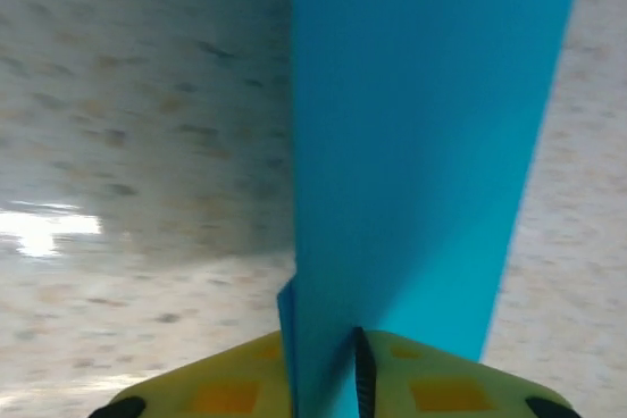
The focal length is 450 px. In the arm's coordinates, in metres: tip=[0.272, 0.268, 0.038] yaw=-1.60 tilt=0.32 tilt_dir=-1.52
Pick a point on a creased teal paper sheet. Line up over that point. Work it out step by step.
Creased teal paper sheet: pixel (432, 11)
Going straight down, the gripper lands at: (297, 273)
Gap right in the picture ≈ 0.030 m
Gap up in the picture ≈ 0.065 m
Picture right, in the arm's axes = (cos(yaw), sin(yaw)) = (cos(-1.60), sin(-1.60)) = (-0.029, -1.000)
Picture up, in the arm's axes = (-sin(yaw), cos(yaw)) = (1.000, -0.029)
Move = gap right × picture right + gap up × picture up = 0.030 × (-0.029, -1.000) + 0.065 × (1.000, -0.029) = (0.064, -0.032) m
Goal = tip + move = (0.272, 0.268) + (0.064, -0.032) = (0.336, 0.236) m
Distance to move = √(0.064² + (-0.032)²) = 0.072 m
Lined up to begin with (within 0.02 m)? 0.072 ≥ 0.02, so no
